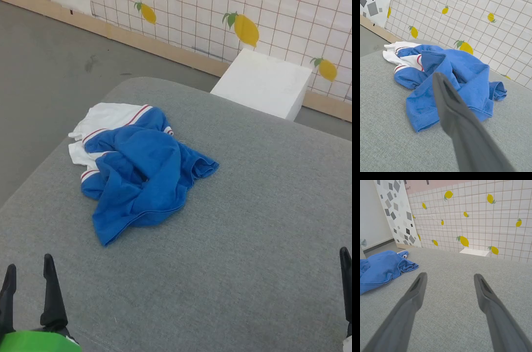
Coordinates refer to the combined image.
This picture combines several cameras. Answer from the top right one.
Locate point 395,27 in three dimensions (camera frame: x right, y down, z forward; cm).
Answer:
(-32.1, -39.1, 118.0)

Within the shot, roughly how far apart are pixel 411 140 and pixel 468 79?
143 millimetres

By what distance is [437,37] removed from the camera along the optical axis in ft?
3.649

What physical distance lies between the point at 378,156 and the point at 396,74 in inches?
5.92

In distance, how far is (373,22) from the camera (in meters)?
1.225

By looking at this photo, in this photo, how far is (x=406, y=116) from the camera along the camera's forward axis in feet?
0.964

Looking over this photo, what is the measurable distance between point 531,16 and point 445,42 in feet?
1.358

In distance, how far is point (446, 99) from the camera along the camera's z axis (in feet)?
0.300

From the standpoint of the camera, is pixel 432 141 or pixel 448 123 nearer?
pixel 448 123

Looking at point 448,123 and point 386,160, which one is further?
point 386,160

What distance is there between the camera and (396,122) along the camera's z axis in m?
0.278

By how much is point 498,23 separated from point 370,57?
0.761m

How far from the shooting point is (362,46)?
1.080 meters

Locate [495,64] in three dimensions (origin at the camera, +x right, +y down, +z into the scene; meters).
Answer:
(0.247, -0.114, 1.067)

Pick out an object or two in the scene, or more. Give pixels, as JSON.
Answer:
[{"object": "garment", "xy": [452, 79]}]

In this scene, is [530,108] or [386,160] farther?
[530,108]

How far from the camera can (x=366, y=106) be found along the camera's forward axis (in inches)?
10.96

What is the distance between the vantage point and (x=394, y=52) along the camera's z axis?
1.386 feet
